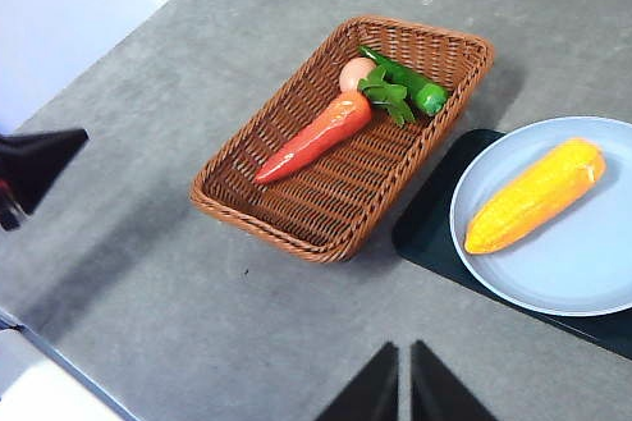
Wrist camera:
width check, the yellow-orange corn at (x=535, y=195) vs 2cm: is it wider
yep

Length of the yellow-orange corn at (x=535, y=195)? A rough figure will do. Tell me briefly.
Around 13cm, longest side.

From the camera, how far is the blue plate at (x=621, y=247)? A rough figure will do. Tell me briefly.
I'd estimate 46cm.

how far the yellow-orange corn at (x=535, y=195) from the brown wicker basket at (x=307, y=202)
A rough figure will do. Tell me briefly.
My estimate is 22cm.

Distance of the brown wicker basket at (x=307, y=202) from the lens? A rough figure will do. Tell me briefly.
It's about 56cm away.

